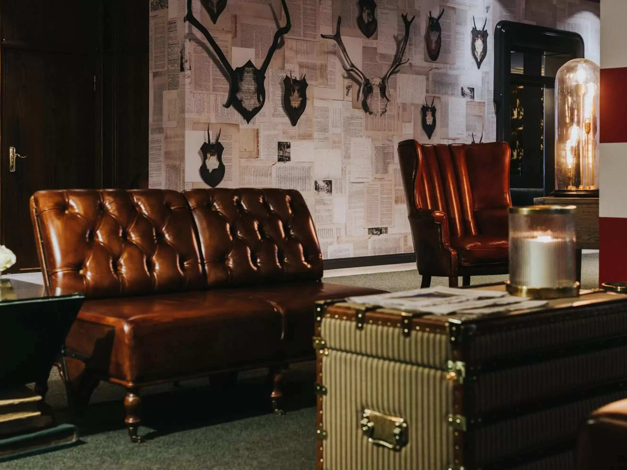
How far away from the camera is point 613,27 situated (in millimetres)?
3028

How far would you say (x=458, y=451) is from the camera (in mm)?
1622

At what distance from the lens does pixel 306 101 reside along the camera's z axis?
290 inches

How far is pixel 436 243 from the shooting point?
4800 mm

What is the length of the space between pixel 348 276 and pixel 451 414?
5405mm

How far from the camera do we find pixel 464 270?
4779 millimetres

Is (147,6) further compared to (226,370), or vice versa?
(147,6)

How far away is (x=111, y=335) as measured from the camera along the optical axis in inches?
107

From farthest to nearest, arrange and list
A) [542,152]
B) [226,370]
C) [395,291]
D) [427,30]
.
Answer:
[542,152] > [427,30] > [395,291] > [226,370]

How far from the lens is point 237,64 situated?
6887 mm

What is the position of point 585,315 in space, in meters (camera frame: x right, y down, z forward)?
(0.62, 0.18, 1.84)

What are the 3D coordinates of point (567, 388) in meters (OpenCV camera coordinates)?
(0.57, 0.34, 1.82)

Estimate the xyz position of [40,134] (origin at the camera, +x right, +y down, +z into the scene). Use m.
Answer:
(-2.38, -0.87, 7.12)

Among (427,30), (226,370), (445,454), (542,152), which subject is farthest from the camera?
(542,152)

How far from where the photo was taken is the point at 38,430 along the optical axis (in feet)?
8.60

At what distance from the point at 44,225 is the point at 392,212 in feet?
17.8

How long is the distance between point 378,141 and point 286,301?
202 inches

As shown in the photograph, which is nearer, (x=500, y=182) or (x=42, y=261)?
(x=42, y=261)

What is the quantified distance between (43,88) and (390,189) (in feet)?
11.1

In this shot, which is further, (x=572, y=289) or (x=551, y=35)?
(x=551, y=35)

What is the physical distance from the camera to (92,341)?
110 inches

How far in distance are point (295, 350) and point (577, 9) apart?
28.1 feet

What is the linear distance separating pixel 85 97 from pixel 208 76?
4.48ft
